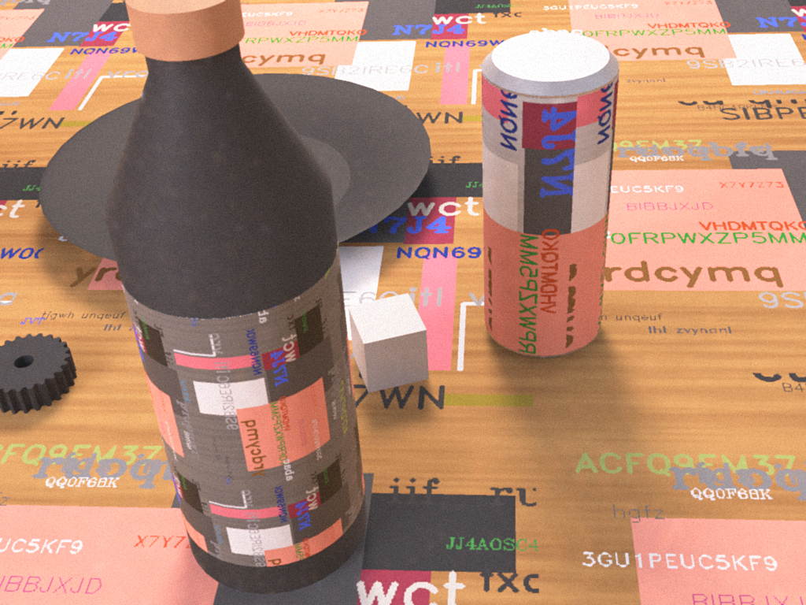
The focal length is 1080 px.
**Where along the depth axis is the gear @ (35, 373), counting from the camera, in cm?**
47.3

**What's the z-distance of the cube @ (389, 342) from the camera, in cm?**
45.7

**Is it the can @ (546, 189) or the bottle @ (237, 306) that's farther from the camera?**
can

**At what distance from the camera does point (549, 194) appear, in cm?**
42.7

**How far would I have to move to get from the gear @ (35, 373) to the can @ (546, 189) in a straight line, in cm?**
23.4

